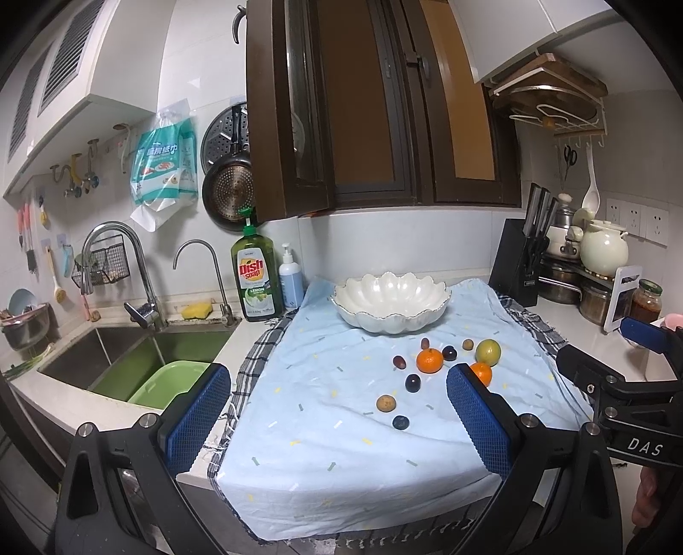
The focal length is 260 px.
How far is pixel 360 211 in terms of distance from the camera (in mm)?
712

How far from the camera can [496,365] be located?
1.306ft

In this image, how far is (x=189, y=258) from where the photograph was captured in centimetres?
74.5

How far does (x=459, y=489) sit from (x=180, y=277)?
90.9 cm

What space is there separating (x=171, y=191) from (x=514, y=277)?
0.98 metres

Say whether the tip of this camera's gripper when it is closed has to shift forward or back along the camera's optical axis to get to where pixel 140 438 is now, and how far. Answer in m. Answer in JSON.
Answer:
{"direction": "back", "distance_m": 0.076}

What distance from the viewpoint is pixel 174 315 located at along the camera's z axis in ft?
2.53

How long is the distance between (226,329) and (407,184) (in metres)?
0.73

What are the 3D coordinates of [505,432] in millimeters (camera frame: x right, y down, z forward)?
(53, 45, 61)

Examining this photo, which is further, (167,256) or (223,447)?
(167,256)

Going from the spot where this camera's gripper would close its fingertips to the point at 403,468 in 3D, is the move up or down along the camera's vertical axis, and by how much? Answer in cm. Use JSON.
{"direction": "down", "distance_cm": 17.4}

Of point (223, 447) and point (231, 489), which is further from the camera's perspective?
point (223, 447)

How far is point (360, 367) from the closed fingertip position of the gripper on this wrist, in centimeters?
34.7

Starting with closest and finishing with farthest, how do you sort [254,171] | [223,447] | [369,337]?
[223,447] < [254,171] < [369,337]

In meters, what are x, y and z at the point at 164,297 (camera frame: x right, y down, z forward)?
(-0.617, 0.026, 0.789)

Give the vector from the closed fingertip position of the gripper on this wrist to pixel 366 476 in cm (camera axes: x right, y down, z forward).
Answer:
(3.3, 18.0, 11.5)

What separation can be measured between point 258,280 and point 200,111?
0.57 metres

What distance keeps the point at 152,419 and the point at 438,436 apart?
327 millimetres

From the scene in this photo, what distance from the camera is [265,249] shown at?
63.9 cm

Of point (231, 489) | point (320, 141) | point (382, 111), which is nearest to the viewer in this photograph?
point (231, 489)

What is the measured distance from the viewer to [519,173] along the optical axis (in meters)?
0.70

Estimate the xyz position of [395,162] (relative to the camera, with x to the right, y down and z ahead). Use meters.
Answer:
(0.191, -0.426, 0.792)

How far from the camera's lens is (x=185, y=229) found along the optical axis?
71.0 cm

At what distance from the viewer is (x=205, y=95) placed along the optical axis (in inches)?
22.23

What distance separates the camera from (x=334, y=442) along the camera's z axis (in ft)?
0.98

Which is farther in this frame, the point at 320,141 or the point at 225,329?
the point at 225,329

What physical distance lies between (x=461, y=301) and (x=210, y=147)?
84.4 centimetres
